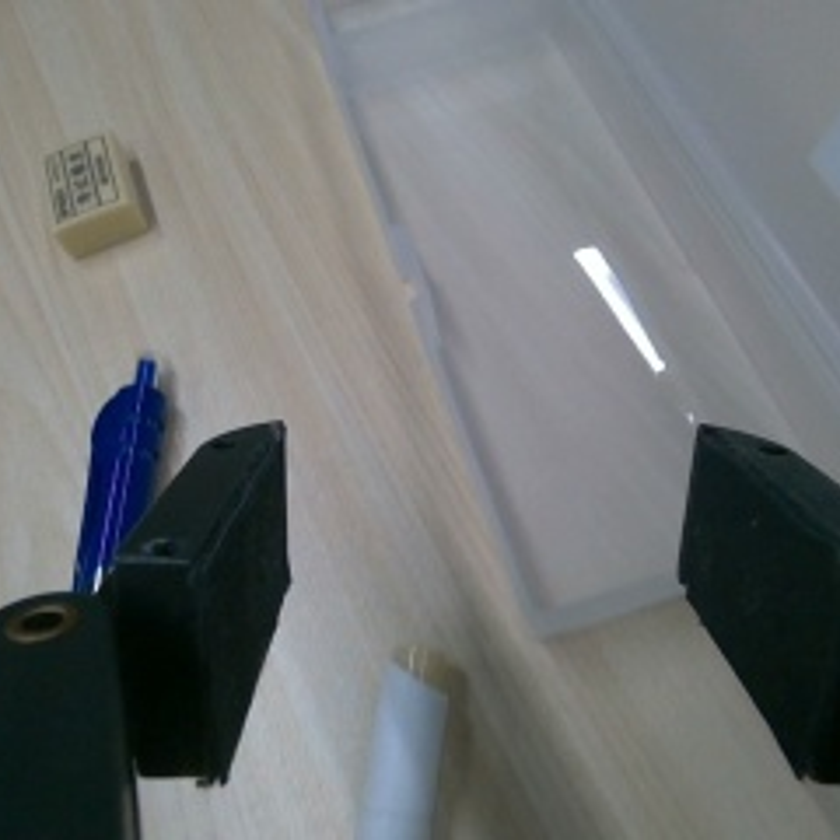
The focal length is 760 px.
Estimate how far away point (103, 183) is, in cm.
20.4
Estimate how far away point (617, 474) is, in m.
0.162
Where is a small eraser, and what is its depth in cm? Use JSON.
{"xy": [99, 218], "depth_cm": 20.2}
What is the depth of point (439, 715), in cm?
13.5
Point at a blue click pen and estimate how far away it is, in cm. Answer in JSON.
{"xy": [131, 414], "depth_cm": 17.2}
